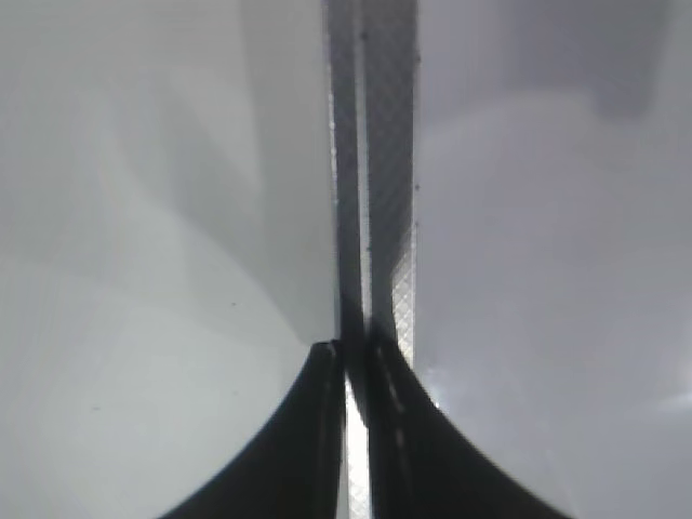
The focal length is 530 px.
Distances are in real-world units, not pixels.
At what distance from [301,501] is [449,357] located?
0.068 metres

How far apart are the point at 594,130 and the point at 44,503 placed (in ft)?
0.568

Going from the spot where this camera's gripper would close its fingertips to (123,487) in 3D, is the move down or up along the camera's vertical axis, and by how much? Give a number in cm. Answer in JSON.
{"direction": "down", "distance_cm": 3.3}

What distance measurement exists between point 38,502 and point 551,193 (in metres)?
0.161

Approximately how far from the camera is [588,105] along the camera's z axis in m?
0.111

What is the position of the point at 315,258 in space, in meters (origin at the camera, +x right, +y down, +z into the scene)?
(-0.007, 0.004, 0.122)

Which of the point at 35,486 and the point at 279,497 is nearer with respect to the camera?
the point at 279,497

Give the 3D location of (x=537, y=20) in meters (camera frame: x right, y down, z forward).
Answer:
(0.036, -0.042, 0.102)

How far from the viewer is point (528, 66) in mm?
105

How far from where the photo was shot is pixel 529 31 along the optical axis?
102 millimetres

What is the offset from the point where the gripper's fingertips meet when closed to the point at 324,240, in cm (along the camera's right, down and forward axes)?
(-0.8, -3.6, 0.1)

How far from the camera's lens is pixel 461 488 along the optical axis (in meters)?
0.067

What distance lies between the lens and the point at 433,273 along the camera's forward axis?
116 millimetres

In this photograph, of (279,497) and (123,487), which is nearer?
(279,497)

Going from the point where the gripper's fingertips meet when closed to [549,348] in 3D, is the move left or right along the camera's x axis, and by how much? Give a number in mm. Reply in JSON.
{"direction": "right", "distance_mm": 45}

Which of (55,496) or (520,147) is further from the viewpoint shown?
(55,496)

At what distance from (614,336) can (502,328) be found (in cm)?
2.8

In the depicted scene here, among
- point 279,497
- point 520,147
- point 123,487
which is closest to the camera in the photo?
point 279,497

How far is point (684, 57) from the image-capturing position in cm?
11.3

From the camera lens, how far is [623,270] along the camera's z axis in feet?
0.392

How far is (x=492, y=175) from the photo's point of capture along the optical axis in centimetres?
10.9

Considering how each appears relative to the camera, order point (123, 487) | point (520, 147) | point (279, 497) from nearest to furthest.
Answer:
1. point (279, 497)
2. point (520, 147)
3. point (123, 487)

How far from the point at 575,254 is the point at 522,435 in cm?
5.2

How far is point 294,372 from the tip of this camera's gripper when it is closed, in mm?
24

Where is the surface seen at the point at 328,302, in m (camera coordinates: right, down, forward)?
(-0.004, 0.014, 0.126)

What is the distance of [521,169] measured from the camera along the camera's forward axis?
10.9 cm
